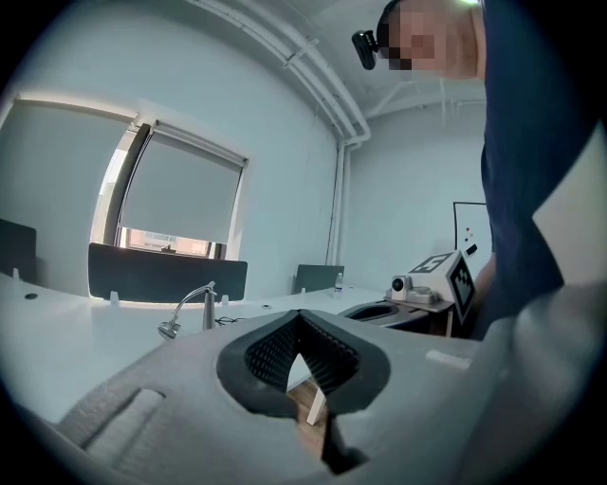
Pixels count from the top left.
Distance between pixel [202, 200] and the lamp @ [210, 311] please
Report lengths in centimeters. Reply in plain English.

82.2 centimetres or so.

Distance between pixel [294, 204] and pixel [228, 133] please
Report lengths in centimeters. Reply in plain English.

74.6 centimetres or so.

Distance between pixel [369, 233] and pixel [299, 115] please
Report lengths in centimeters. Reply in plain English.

153.9 centimetres or so.

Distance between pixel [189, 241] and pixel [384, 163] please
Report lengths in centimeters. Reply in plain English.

232.5 centimetres or so.

